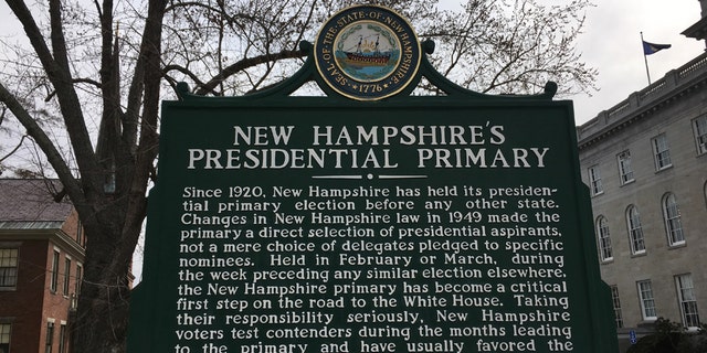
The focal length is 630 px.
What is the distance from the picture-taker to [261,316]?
4191mm

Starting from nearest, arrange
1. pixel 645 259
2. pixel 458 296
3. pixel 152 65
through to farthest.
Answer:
pixel 458 296
pixel 152 65
pixel 645 259

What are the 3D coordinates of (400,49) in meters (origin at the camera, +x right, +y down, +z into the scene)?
(0.36, -0.98, 4.81)

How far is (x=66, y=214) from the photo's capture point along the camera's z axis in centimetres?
3272

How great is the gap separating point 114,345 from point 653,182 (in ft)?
106

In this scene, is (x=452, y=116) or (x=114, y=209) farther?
(x=114, y=209)

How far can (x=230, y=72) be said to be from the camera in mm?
11773

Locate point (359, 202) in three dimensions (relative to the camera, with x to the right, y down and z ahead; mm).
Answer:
(44, 189, 4547)

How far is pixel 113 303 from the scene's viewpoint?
30.4 ft

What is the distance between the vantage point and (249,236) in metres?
4.41

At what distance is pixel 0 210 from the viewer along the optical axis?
32375 millimetres

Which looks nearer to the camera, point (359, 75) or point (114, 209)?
point (359, 75)

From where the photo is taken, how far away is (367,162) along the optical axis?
4.66 meters

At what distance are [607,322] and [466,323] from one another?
992 mm

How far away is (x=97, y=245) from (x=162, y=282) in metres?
6.66

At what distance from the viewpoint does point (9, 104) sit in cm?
1064

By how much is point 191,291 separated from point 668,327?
669 inches

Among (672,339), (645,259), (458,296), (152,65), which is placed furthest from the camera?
(645,259)

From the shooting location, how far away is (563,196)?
4652 millimetres

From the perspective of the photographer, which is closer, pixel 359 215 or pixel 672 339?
pixel 359 215

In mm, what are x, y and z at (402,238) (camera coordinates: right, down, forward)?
(348, 441, 4426)

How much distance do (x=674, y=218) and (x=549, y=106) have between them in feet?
105

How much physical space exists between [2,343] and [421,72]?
30128 millimetres
